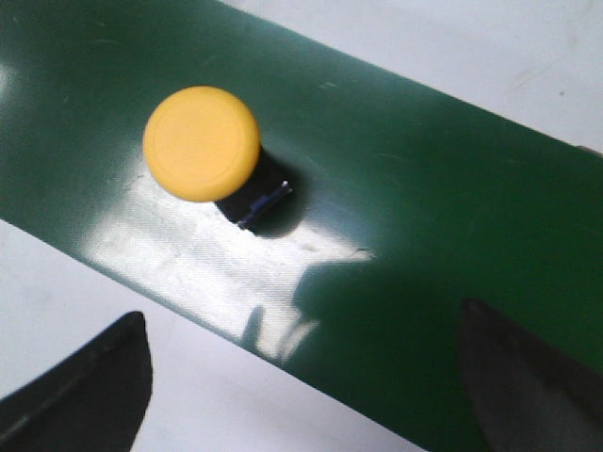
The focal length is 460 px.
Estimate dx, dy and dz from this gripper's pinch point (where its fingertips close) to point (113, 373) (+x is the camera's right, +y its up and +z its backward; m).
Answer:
(-0.040, 0.000, 0.023)

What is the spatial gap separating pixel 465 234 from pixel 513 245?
2.1 centimetres

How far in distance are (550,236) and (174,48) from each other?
7.80 inches

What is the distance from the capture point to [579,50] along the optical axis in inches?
11.05

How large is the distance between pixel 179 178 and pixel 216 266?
89 millimetres

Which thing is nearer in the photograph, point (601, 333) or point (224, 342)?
point (601, 333)

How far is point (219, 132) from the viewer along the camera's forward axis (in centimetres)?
13.6

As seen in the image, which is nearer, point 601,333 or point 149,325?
point 601,333

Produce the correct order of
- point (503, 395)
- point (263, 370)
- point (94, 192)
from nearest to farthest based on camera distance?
point (503, 395)
point (94, 192)
point (263, 370)

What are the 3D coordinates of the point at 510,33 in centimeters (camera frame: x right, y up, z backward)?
(12.9, 11.1, -28.6)

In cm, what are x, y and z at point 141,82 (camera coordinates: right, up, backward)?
(-7.9, 6.7, -23.4)

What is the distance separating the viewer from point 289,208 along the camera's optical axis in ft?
0.715

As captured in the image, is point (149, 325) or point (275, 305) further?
point (149, 325)

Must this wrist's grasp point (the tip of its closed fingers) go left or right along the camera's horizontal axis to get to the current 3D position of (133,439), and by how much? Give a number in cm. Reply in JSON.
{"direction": "left", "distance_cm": 3.9}

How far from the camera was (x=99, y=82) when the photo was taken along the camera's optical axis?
237 millimetres

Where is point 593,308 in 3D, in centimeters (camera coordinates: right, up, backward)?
(12.5, -4.0, -19.9)

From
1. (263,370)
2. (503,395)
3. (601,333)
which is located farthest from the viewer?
(263,370)

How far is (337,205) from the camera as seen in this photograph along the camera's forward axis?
216mm

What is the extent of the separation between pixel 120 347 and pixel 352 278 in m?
0.129

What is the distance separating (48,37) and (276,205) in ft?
0.495

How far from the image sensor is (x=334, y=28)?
11.59 inches

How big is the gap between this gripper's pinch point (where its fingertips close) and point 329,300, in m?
0.095

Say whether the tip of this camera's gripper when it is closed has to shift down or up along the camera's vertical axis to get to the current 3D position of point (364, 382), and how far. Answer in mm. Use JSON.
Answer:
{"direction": "down", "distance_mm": 41}

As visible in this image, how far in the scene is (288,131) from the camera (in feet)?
0.730

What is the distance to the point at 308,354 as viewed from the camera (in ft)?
0.682

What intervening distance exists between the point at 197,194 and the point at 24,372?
0.231m

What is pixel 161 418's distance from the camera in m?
0.279
